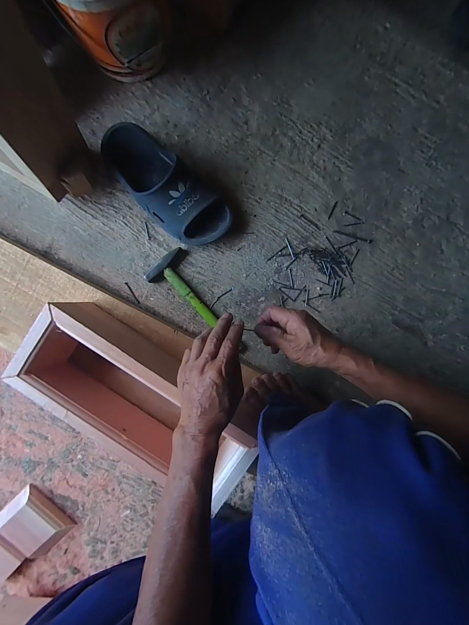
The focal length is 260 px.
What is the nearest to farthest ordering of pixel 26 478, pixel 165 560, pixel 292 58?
pixel 165 560 < pixel 292 58 < pixel 26 478

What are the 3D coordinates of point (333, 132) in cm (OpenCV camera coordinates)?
(19.2, -34.8, 50.9)

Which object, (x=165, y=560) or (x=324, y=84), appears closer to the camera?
(x=165, y=560)

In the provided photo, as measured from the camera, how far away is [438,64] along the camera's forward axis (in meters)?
0.503

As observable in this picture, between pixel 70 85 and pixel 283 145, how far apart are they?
0.430 meters

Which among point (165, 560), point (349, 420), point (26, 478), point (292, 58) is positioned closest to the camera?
point (349, 420)

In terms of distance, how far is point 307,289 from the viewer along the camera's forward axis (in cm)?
53.0

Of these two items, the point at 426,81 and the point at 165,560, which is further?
the point at 426,81

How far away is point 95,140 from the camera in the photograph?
1.677 feet

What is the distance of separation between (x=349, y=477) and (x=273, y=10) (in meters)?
0.734

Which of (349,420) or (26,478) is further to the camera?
(26,478)

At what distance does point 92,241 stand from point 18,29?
29.1 cm

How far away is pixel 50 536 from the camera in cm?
53.8

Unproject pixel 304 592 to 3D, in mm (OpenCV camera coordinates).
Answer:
(30, 120, 109)

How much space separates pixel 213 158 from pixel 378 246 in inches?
14.67

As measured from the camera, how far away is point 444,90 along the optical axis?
1.656ft

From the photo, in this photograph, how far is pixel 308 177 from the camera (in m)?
0.516

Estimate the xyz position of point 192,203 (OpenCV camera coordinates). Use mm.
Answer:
(-76, -195, 469)

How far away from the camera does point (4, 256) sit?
0.493 metres

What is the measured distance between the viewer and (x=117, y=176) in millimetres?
488

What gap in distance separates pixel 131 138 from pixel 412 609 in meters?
0.629

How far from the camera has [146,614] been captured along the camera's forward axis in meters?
0.240
